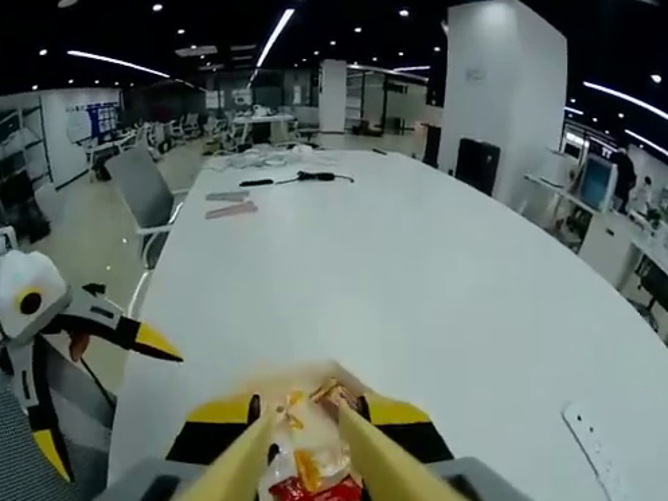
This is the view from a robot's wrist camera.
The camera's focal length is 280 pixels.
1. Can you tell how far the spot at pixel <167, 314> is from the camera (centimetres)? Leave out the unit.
38.5
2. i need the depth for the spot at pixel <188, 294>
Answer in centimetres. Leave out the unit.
43.2
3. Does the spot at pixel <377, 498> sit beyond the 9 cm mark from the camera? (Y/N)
N
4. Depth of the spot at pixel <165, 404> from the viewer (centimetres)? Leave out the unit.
25.4
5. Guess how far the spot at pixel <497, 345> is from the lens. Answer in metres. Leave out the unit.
0.373
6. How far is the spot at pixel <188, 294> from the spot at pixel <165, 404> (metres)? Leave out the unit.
0.214
